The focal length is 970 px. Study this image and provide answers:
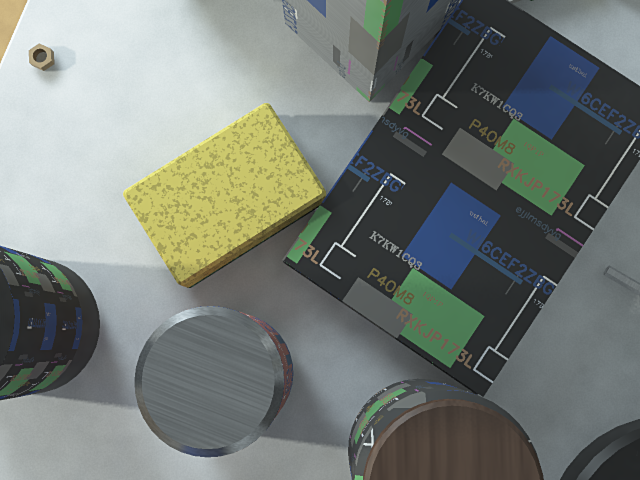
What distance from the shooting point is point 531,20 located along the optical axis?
54.0cm

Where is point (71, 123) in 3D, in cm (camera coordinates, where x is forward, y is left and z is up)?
(55.9, 14.4, 6.7)

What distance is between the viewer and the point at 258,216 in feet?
1.710

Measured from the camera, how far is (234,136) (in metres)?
0.526

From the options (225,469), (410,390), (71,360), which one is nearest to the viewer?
(410,390)

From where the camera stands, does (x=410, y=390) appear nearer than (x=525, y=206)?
Yes

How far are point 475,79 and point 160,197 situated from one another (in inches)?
7.29

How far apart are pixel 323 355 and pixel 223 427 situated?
5.22 inches

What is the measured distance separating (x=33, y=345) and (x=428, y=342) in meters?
0.208

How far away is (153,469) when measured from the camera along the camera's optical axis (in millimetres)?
538

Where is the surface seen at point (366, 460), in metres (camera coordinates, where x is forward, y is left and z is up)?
(0.403, -0.019, -0.092)

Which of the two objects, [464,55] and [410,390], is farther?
[464,55]

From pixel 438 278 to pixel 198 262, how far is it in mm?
130

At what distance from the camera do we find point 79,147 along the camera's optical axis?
55.7 cm

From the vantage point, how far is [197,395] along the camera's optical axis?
1.381 ft

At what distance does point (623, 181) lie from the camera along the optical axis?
1.738 feet

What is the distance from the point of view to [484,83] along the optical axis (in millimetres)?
536
